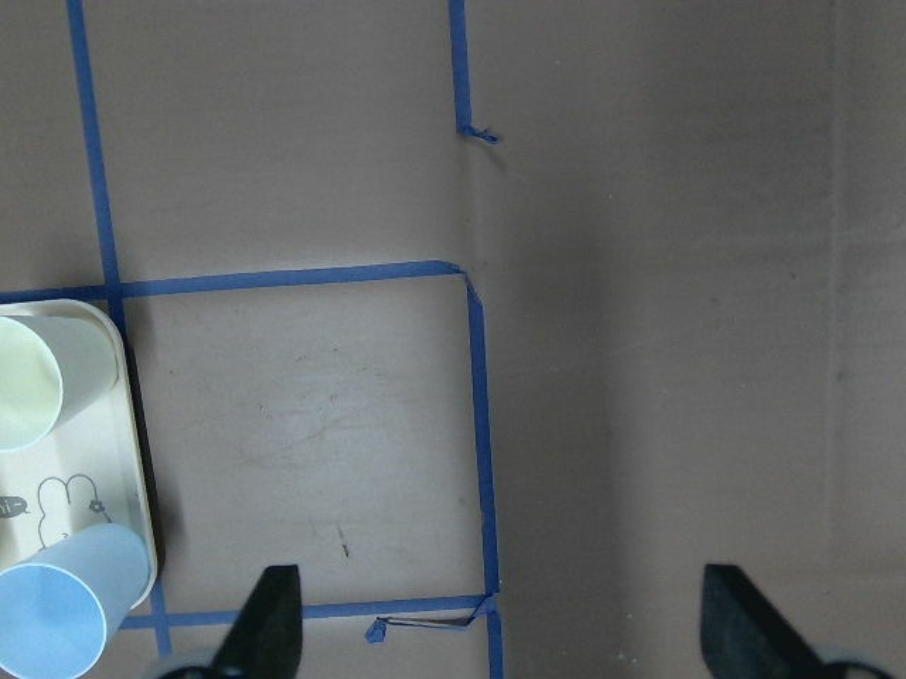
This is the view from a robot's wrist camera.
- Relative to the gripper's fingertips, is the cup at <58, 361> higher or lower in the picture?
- In the picture, the cup at <58, 361> appears higher than the gripper's fingertips.
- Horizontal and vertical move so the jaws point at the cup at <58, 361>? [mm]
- Move 237 mm to the left and 23 mm up to align with the cup at <58, 361>.
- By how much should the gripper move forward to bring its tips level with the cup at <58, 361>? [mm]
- I'd say 209 mm.
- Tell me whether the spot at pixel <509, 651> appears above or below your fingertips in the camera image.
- The spot at pixel <509, 651> appears below the fingertips in the camera image.
